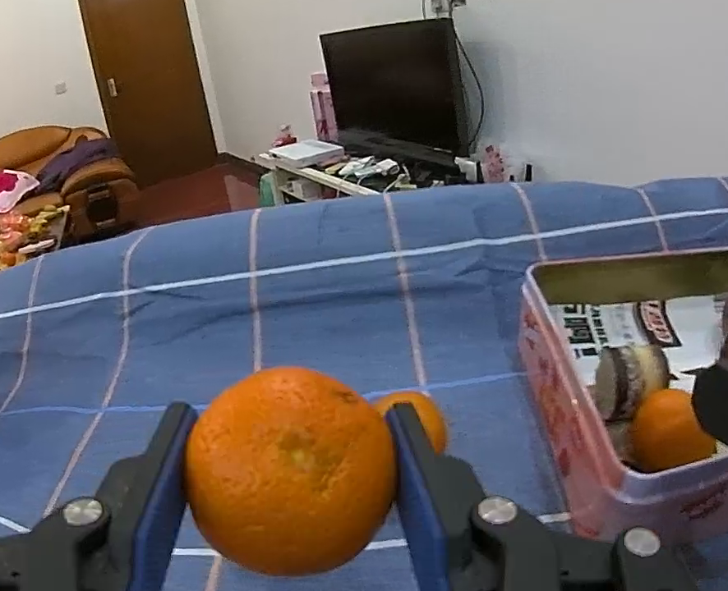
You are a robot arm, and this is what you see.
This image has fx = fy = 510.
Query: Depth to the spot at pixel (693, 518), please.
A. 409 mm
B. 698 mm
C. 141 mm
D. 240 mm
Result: C
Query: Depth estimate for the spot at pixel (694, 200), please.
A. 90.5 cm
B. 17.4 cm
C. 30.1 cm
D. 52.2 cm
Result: C
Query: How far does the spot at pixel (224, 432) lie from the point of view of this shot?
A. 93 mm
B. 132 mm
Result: A
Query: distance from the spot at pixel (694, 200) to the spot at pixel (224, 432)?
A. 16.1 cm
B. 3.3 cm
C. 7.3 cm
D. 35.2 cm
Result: D
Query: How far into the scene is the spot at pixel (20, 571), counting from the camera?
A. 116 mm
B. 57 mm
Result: B
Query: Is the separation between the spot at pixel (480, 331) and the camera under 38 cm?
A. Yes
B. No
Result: A
